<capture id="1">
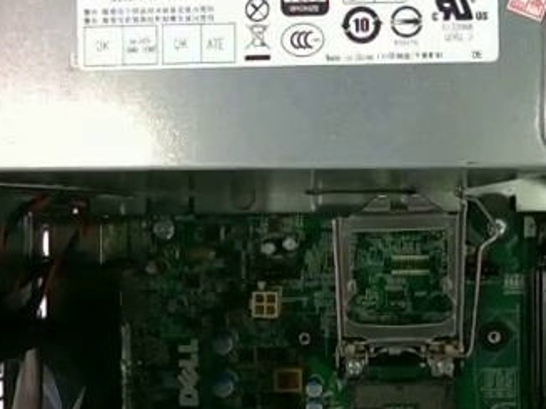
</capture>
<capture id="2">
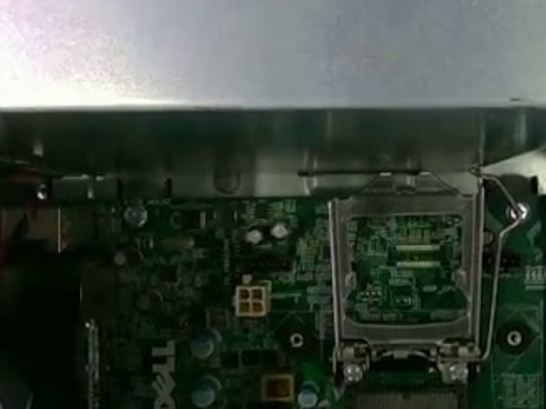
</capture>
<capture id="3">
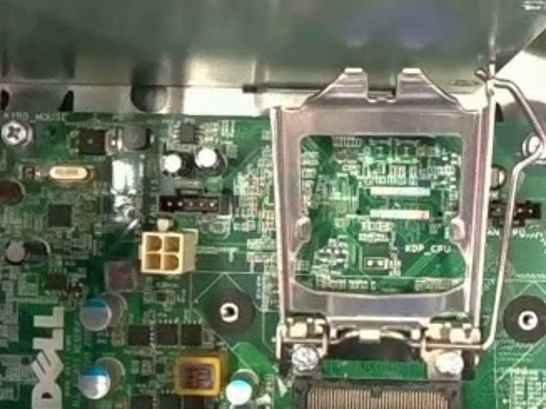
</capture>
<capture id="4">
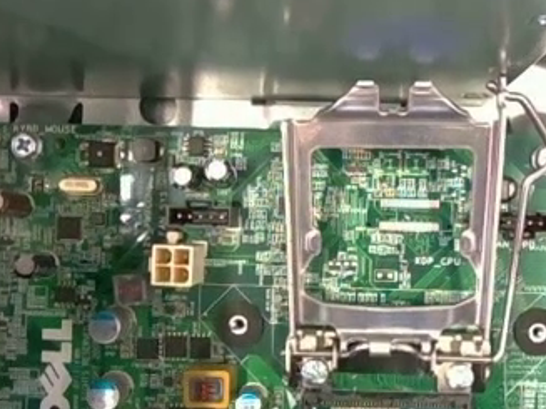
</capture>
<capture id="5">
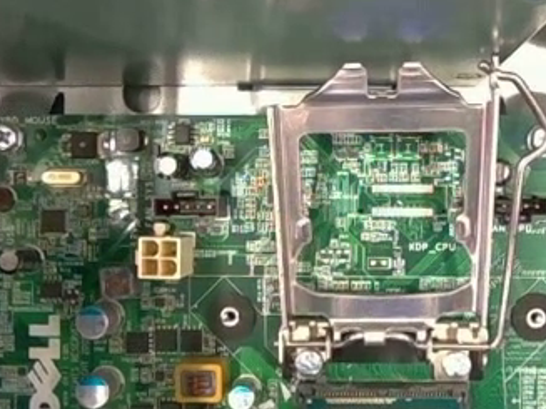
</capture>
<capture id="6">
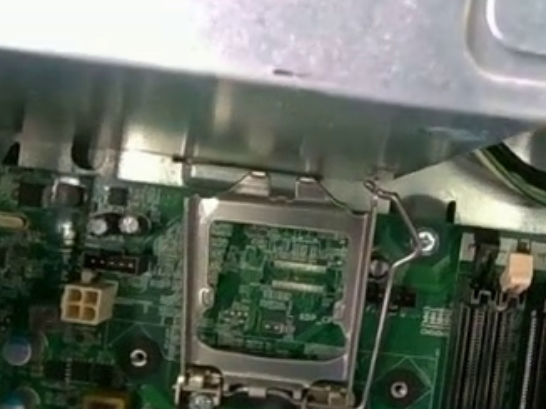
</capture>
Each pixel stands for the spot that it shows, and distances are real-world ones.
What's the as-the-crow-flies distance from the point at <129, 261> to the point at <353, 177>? Approximately 68 mm.
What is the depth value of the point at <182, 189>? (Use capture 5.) The point at <182, 189> sits about 166 mm away.
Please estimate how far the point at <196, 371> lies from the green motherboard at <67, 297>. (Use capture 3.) It's about 39 mm.
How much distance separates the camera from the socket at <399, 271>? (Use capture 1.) 258 mm or so.
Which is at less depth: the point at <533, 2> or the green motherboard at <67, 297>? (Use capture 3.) the point at <533, 2>
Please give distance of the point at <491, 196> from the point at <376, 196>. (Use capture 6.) About 50 mm, straight-line.
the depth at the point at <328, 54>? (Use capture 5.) 134 mm.
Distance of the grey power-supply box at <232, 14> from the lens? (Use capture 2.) 89 mm from the camera.
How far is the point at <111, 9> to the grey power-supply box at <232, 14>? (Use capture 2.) The distance is about 16 mm.
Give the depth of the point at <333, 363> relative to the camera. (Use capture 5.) 161 mm or so.
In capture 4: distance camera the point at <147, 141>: 172 mm.
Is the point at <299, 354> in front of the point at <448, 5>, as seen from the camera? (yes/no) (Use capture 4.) No
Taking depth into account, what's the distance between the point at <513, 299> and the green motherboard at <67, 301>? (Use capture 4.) Around 113 mm.
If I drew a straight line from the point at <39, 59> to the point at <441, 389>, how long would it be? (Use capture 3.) Close to 123 mm.
